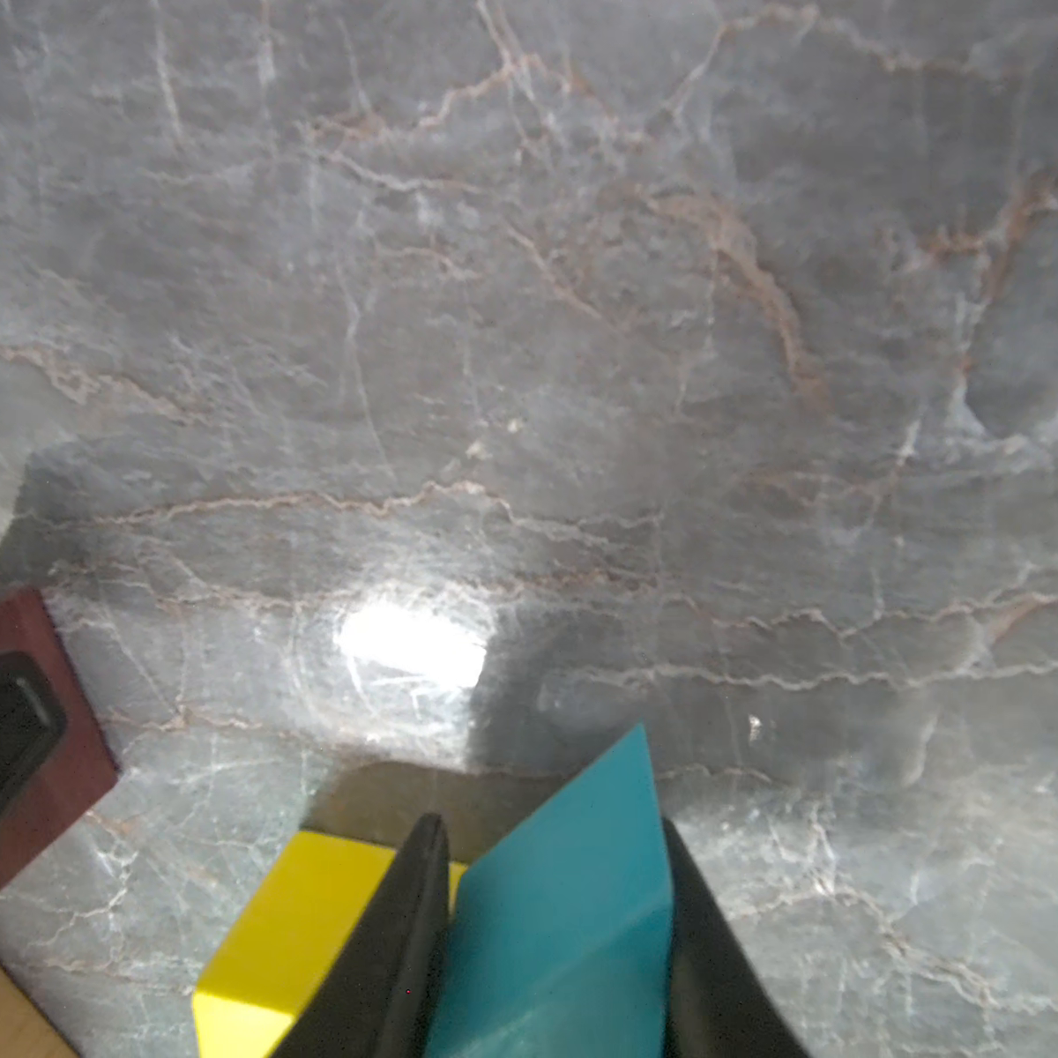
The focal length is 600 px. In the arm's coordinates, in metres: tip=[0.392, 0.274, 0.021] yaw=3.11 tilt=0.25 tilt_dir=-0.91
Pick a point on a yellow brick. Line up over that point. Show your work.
Yellow brick: pixel (269, 967)
Where the gripper would land: (537, 853)
Error right in the picture ≈ -0.040 m
Error up in the picture ≈ -0.013 m
Picture right, in the arm's axes = (cos(yaw), sin(yaw)) = (cos(3.11), sin(3.11)) = (-1.000, 0.032)
Picture up, in the arm's axes = (-sin(yaw), cos(yaw)) = (-0.032, -1.000)
Move = error right * picture right + error up * picture up = -0.040 * (-1.000, 0.032) + (-0.013) * (-0.032, -1.000) = (0.040, 0.012) m
New position = tip + move = (0.392, 0.274) + (0.040, 0.012) = (0.432, 0.286) m
Length of the move = sqrt(0.040^2 + 0.012^2) = 0.042 m
Lined up before the move (within 0.02 m)? 0.042 >= 0.02, so no
